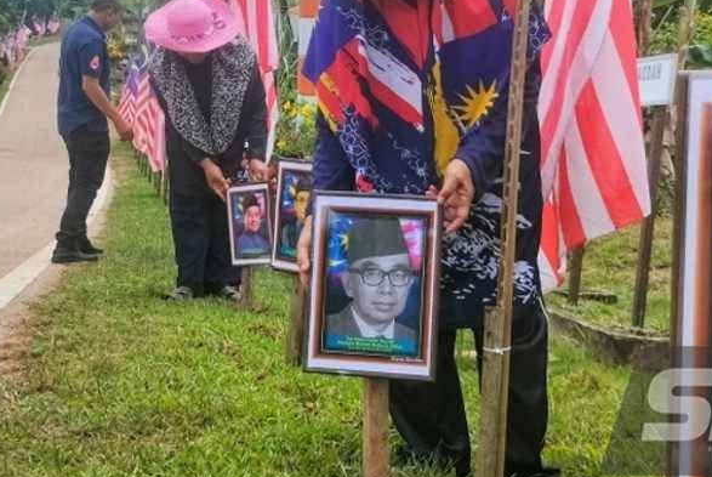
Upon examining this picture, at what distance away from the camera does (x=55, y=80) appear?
52626 millimetres

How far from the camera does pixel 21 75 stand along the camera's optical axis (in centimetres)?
5527

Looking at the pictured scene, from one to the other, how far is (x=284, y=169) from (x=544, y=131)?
1.78m

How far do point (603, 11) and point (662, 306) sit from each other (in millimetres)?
4711

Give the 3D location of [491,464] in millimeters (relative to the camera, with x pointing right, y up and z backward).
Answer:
(334, -552, -2566)

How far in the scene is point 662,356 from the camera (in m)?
4.89

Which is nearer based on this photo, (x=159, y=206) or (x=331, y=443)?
(x=331, y=443)

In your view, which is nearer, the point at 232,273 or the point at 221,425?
the point at 221,425

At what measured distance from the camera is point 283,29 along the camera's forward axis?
2272 centimetres

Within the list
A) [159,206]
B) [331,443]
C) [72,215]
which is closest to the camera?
[331,443]

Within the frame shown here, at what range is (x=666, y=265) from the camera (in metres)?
9.26

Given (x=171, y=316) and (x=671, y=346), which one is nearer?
(x=671, y=346)

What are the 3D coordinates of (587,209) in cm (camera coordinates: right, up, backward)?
(69, 9, -307)

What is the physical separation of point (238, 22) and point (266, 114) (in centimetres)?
54

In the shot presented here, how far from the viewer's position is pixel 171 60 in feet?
18.4

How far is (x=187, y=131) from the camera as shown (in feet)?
18.6

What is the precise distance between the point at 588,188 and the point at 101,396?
175cm

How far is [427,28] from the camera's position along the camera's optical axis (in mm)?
2713

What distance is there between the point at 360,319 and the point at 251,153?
3.30 meters

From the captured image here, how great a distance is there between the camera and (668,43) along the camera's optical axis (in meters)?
16.1

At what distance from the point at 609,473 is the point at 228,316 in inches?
106

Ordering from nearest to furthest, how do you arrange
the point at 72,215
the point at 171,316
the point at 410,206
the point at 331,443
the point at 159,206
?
the point at 410,206, the point at 331,443, the point at 171,316, the point at 72,215, the point at 159,206

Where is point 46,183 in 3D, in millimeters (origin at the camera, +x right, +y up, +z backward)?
(-5122, 922, -17769)
